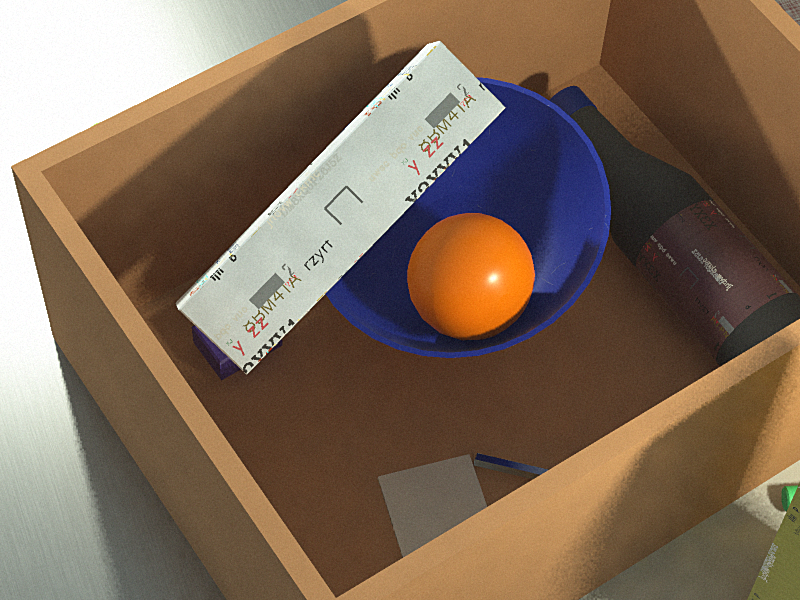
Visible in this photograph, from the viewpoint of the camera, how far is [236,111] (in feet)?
3.45

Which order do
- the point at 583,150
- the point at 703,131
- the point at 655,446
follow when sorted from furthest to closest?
the point at 703,131 → the point at 583,150 → the point at 655,446

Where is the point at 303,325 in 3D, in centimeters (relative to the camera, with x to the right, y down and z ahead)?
(-5.6, 1.5, 114.1)

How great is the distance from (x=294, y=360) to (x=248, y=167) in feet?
0.38

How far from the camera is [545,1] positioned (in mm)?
1153

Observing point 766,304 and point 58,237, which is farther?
point 766,304

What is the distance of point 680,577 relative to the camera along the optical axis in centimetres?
106.6

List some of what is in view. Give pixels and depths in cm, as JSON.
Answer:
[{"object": "tile", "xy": [430, 500], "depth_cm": 108.0}]

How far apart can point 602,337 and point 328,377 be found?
162mm

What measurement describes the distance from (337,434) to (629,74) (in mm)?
305

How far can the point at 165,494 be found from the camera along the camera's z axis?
106.1cm

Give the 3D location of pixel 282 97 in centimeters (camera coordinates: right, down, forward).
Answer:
(-6.4, -11.1, 106.7)

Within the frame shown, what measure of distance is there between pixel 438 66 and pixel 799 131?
0.22 meters

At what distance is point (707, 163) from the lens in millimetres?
1189

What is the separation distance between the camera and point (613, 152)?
3.791 ft

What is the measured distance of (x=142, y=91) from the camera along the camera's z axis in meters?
1.23

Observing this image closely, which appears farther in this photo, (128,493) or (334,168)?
(128,493)

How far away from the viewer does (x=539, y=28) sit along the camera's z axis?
1172 millimetres
